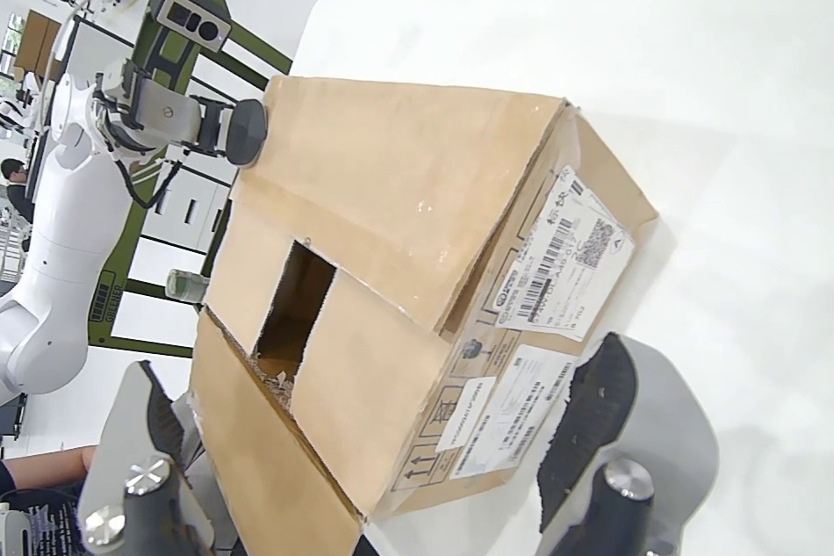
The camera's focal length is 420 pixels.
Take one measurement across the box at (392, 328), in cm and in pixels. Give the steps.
Real size: about 32.8 cm
Edges: (223, 241), (548, 410)
Apparent size = sqrt((548 - 223)^2 + (410 - 241)^2) = 366 px
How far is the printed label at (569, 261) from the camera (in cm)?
23.3
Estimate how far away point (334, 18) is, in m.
0.638
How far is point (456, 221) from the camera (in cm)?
20.8
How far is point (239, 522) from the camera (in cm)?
34.2
